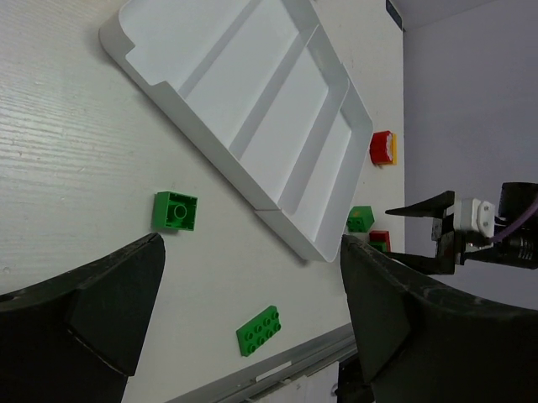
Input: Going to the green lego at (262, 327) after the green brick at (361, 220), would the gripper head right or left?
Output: left
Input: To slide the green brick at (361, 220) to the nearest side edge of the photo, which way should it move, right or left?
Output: right
